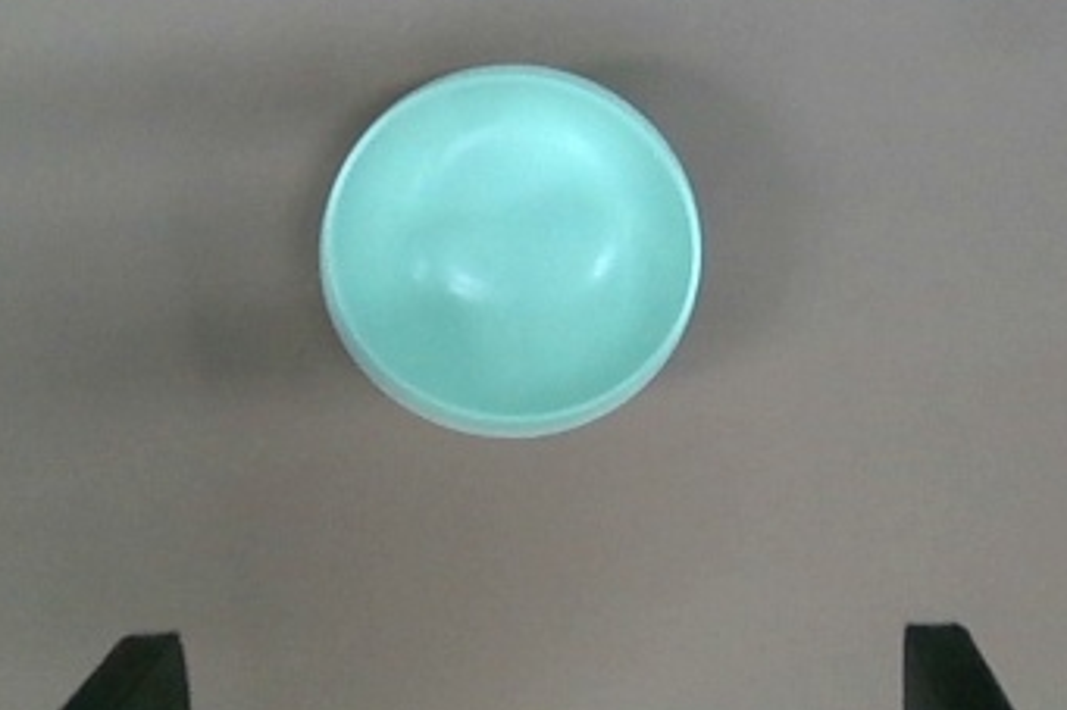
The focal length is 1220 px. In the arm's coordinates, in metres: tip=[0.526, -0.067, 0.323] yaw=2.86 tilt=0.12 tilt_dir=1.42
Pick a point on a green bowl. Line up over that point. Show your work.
Green bowl: pixel (511, 233)
Spot straight below the gripper: (577, 175)
Error right in the image: about -0.026 m
Error up in the image: about -0.022 m
Image right, in the arm's axes = (cos(yaw), sin(yaw)) = (cos(2.86), sin(2.86)) = (-0.961, 0.278)
Image up, in the arm's axes = (-sin(yaw), cos(yaw)) = (-0.278, -0.961)
Move = error right * image right + error up * image up = -0.026 * (-0.961, 0.278) + (-0.022) * (-0.278, -0.961) = (0.031, 0.014) m
New position = tip + move = (0.526, -0.067) + (0.031, 0.014) = (0.557, -0.053) m
Length of the move = sqrt(0.031^2 + 0.014^2) = 0.034 m
Lined up before the move (within 0.02 m)? 0.034 >= 0.02, so no
